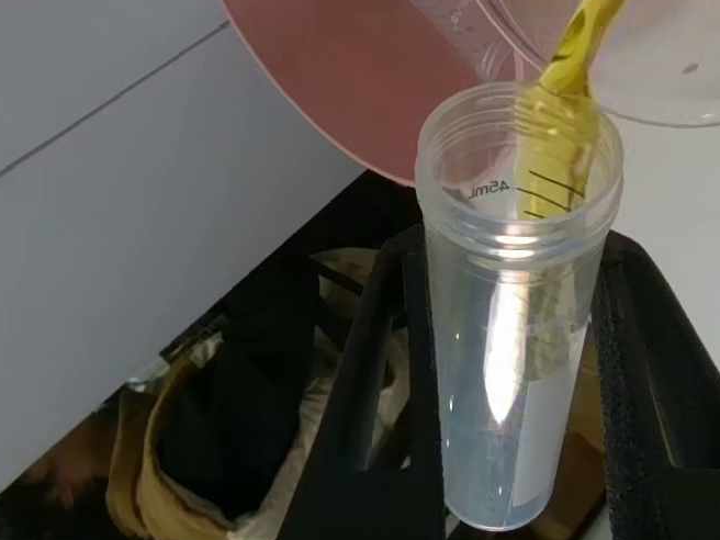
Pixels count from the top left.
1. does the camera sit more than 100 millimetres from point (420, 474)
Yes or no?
No.
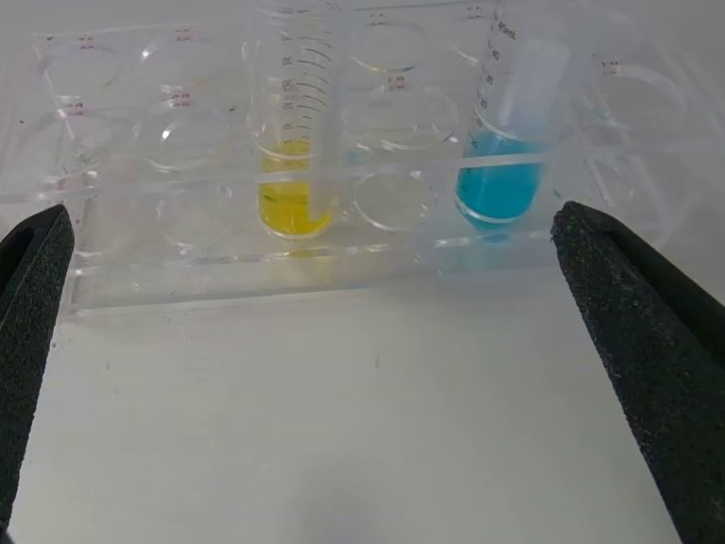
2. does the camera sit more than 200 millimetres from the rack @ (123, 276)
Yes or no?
Yes.
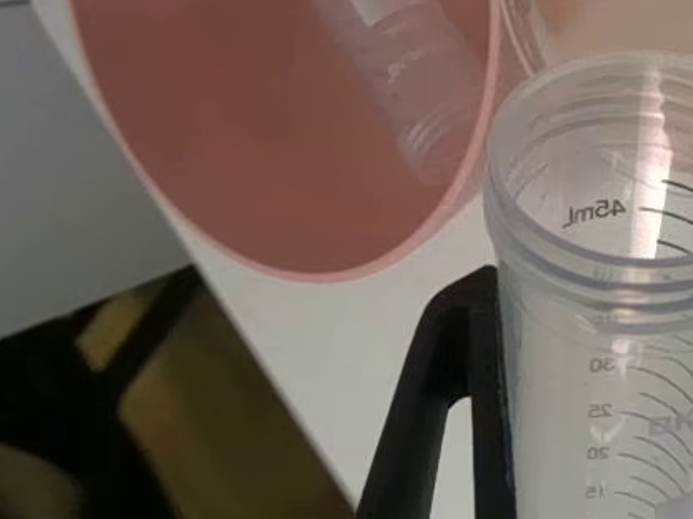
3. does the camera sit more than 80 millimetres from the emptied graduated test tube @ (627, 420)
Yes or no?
Yes.
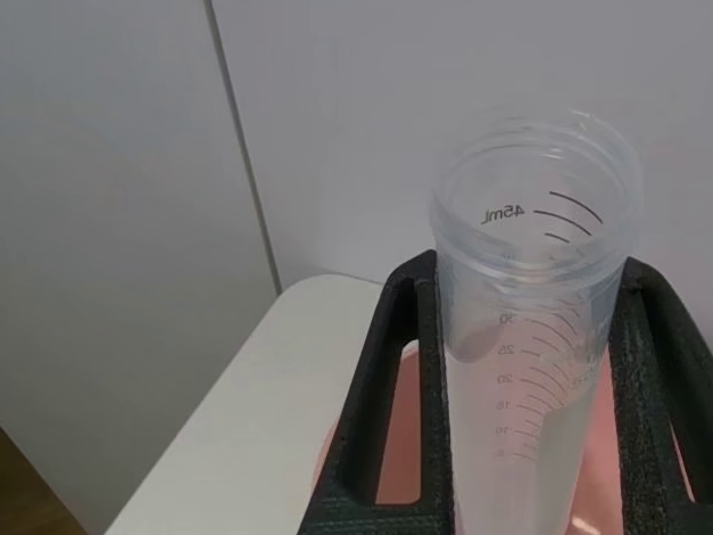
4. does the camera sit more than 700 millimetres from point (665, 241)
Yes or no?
No.
